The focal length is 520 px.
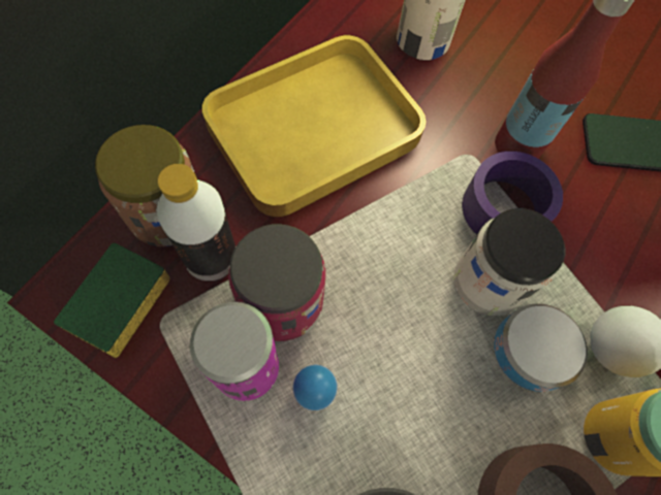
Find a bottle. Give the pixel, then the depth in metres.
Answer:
[195, 223], 0.450 metres

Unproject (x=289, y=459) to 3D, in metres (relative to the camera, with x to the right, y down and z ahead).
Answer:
(-0.039, 0.202, 0.494)

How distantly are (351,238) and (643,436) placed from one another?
12.94 inches

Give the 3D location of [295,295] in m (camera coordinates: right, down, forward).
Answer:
(-0.030, 0.041, 0.447)

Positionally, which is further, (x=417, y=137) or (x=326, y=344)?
(x=417, y=137)

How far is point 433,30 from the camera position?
645 millimetres

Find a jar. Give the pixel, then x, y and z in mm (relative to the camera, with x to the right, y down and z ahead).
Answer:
(280,278), at (-44, 27, 452)

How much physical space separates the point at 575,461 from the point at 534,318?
13.5 centimetres

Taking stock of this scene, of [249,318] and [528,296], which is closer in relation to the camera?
[249,318]

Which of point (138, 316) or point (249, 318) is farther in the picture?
point (138, 316)

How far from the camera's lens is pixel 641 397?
0.445m

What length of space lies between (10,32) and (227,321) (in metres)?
0.415

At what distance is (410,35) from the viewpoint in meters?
0.665

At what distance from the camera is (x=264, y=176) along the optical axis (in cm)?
61.3

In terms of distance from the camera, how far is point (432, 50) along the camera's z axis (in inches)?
26.59

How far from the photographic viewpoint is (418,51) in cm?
67.9

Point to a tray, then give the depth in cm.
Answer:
[312, 124], 64.5 cm

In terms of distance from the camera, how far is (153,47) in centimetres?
75.8

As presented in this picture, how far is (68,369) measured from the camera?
138.4cm

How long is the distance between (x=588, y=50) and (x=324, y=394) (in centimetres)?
40.3
